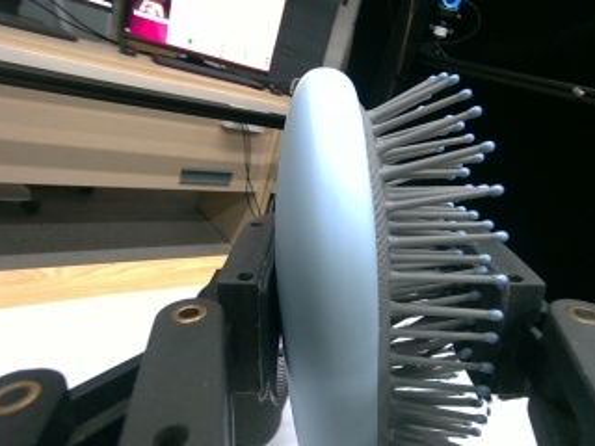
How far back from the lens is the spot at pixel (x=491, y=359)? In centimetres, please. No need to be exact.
8cm.
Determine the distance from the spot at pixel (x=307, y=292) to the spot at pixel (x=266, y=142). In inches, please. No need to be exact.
63in.
